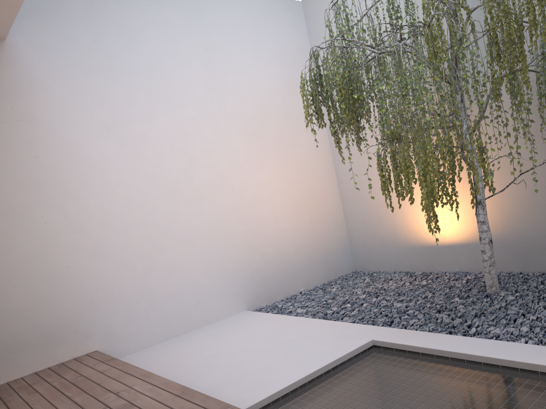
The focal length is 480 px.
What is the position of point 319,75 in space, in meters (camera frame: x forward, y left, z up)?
(3.28, -0.29, 0.86)

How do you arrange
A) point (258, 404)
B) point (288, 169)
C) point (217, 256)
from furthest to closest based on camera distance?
point (288, 169), point (217, 256), point (258, 404)

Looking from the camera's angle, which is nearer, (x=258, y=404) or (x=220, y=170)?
(x=258, y=404)

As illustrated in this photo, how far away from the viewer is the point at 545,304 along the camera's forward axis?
293 cm

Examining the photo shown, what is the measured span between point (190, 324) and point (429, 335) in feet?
8.34

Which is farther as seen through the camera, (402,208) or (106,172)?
(402,208)

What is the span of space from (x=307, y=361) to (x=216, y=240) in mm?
2121

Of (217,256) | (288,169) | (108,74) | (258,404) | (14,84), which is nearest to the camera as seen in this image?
(258,404)

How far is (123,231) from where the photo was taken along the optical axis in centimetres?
458

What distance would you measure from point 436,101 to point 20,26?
3.25 meters

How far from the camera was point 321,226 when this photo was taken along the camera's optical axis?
18.5 ft

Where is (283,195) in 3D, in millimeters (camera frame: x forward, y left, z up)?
(5420, -118, 98)

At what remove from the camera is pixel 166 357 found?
13.5ft

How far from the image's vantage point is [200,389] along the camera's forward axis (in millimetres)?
3158

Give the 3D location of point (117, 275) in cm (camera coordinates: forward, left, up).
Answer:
(452, 124, -61)

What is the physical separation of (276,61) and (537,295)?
3770 millimetres

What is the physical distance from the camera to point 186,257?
4.83 m

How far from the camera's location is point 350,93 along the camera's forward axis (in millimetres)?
3165

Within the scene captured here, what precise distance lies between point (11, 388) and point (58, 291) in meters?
0.75

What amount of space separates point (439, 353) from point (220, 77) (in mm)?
3617

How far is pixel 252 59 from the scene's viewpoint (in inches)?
212

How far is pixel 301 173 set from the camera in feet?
18.3

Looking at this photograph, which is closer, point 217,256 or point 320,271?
point 217,256
